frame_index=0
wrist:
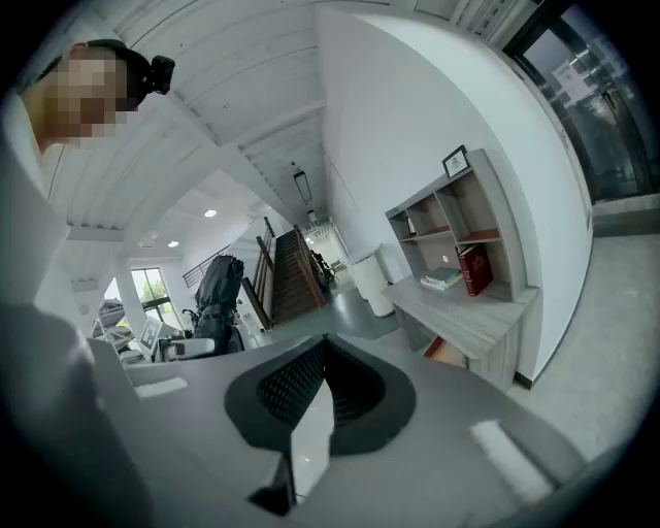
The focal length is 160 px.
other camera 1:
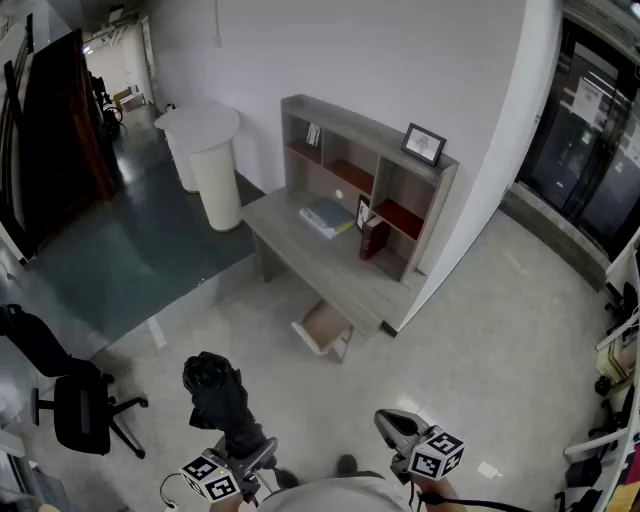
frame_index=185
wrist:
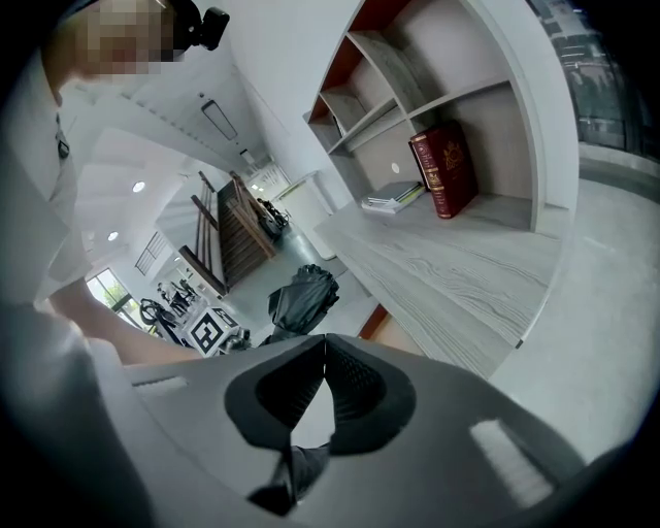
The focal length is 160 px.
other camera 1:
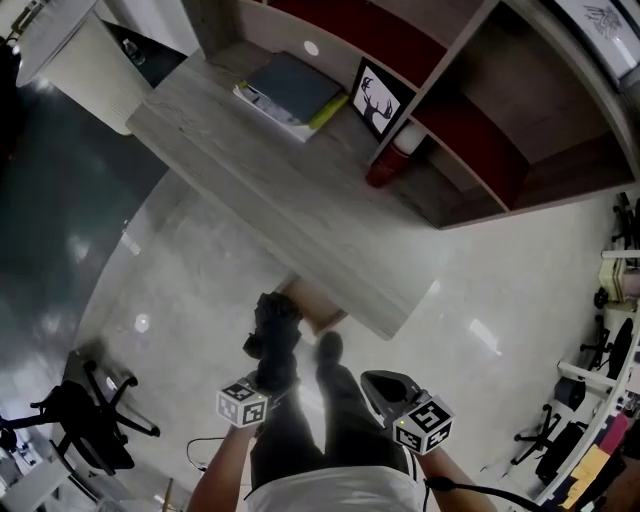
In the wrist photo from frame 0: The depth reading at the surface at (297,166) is 246.3 centimetres.
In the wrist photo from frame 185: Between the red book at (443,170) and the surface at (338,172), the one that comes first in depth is the red book at (443,170).
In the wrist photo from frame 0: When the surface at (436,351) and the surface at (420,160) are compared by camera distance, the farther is the surface at (420,160).
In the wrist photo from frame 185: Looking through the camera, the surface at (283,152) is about 225.4 centimetres away.
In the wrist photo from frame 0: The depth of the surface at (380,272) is 170.1 centimetres.
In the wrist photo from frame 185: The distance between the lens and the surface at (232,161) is 320.3 centimetres.
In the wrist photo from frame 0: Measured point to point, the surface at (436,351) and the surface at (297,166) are 302.3 centimetres apart.
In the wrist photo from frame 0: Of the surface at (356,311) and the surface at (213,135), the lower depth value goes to the surface at (213,135).
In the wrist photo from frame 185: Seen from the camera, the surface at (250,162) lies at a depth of 352.7 centimetres.
